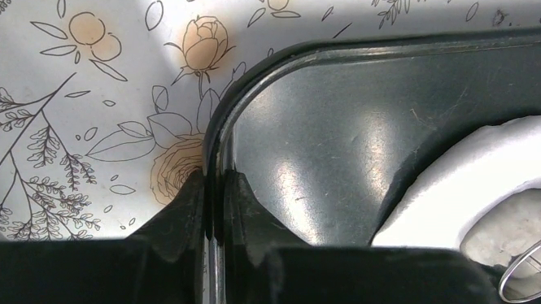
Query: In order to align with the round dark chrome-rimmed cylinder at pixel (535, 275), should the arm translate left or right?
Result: Should be right.
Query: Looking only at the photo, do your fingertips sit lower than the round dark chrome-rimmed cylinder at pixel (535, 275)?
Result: No.
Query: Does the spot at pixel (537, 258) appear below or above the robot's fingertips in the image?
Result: The spot at pixel (537, 258) appears below the robot's fingertips in the image.
